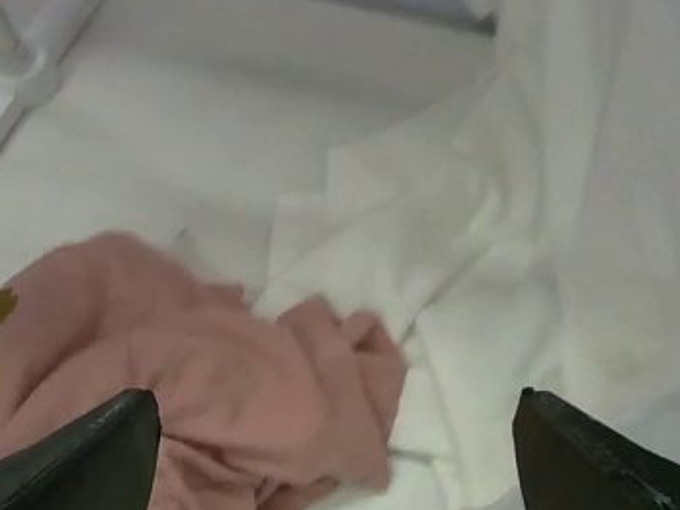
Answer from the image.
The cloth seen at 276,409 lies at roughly 18 in from the camera.
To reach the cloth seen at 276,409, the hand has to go left.
